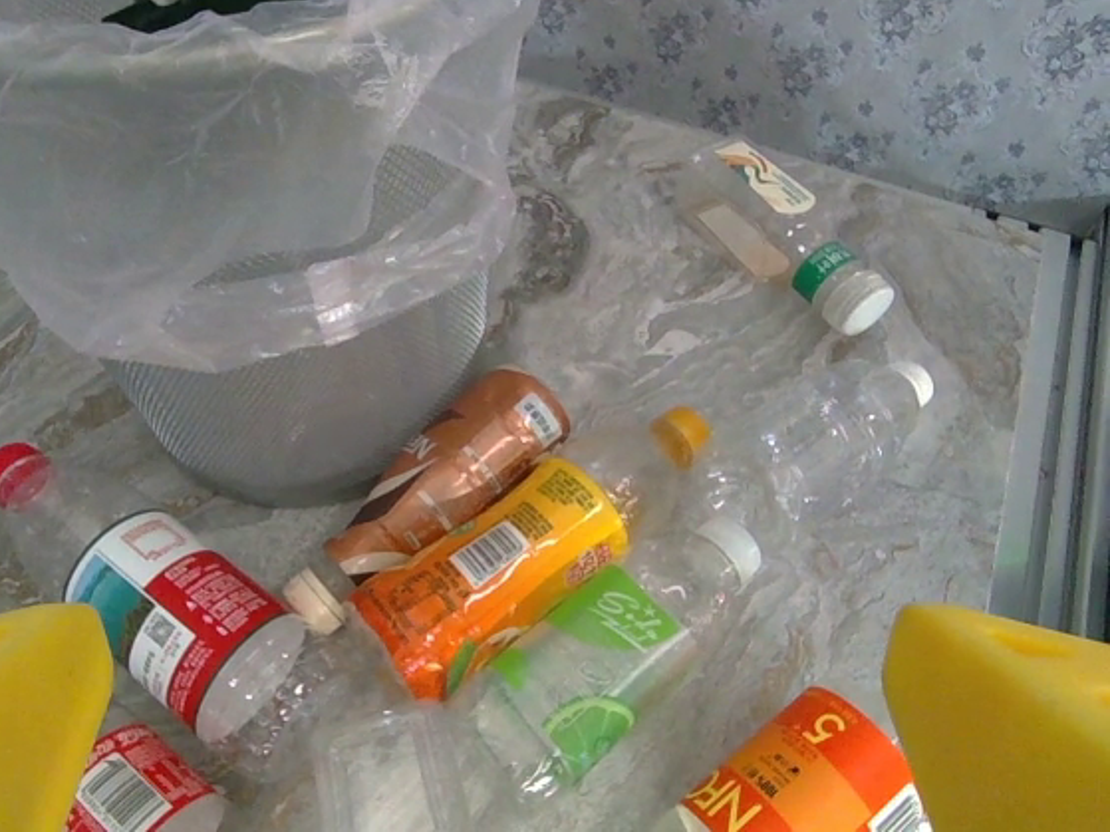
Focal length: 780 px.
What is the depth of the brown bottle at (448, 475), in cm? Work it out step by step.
True size ≈ 16.0 cm
Opposite edges: (300, 612), (544, 387)
Apparent size = √((544 − 300)² + (612 − 387)²) = 332 px
Distance from the camera = focal length × true size / apparent size = 780 × 16.0 / 332 = 37.6 cm
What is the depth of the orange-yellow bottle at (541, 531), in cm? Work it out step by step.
True size ≈ 5.3 cm
Opposite edges: (512, 491), (579, 585)
Apparent size = √((579 − 512)² + (585 − 491)²) = 115 px
Distance from the camera = focal length × true size / apparent size = 780 × 5.3 / 115 = 35.9 cm
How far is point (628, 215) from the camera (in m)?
0.583
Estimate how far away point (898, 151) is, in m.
0.655
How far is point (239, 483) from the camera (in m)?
0.411
